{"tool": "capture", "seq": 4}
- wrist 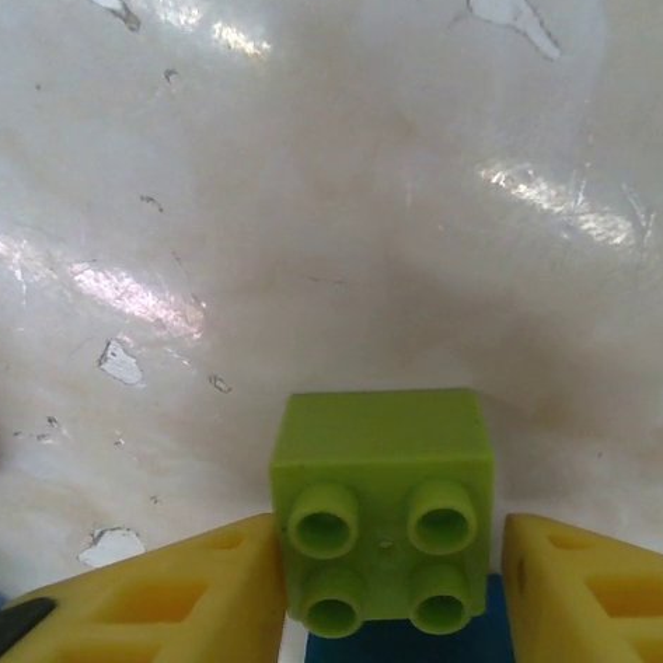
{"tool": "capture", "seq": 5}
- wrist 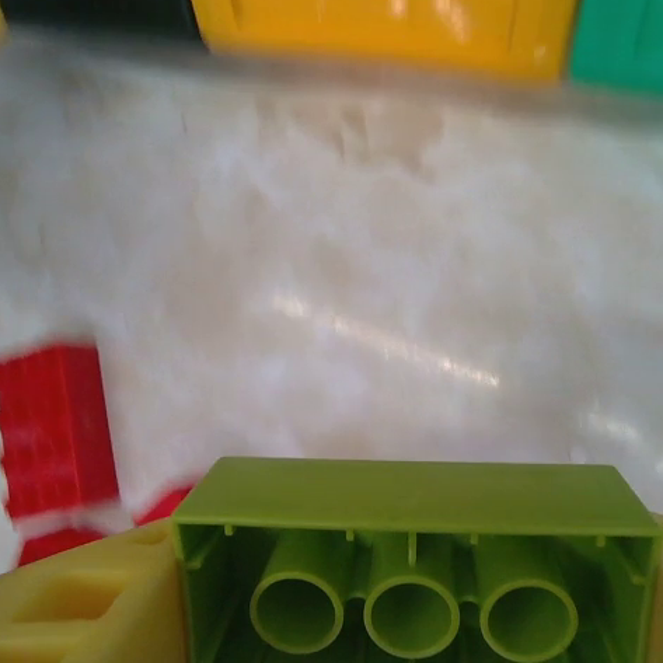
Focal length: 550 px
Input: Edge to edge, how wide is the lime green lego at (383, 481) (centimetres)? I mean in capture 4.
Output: Best guess: 3.3 cm.
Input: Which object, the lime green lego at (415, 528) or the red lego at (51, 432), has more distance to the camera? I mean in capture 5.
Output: That's the red lego.
